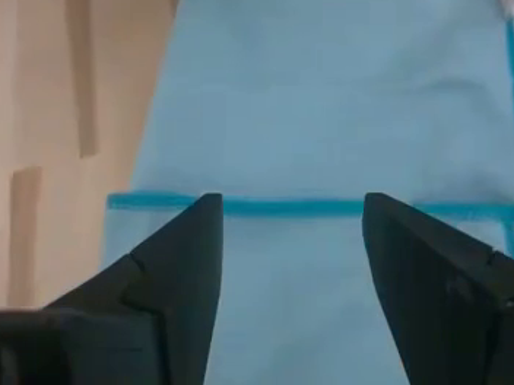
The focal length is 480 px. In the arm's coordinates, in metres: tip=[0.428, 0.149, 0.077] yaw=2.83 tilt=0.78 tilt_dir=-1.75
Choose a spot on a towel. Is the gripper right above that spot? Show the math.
Towel: at (335, 67)
Going straight down, the gripper lands at: (302, 262)
Error right in the image ≈ 0.019 m
Error up in the image ≈ 0.090 m
Image right, in the arm's axes = (cos(yaw), sin(yaw)) = (cos(2.83), sin(2.83)) = (-0.952, 0.307)
Image up, in the arm's axes = (-sin(yaw), cos(yaw)) = (-0.307, -0.952)
Move = error right × image right + error up × image up = 0.019 × (-0.952, 0.307) + 0.090 × (-0.307, -0.952) = (-0.046, -0.080) m
Target = tip + move = (0.428, 0.149) + (-0.046, -0.080) = (0.382, 0.069) m
Length of the move = √((-0.046)² + (-0.080)²) = 0.092 m
Lined up (within 0.02 m)? 0.092 ≥ 0.02, so no
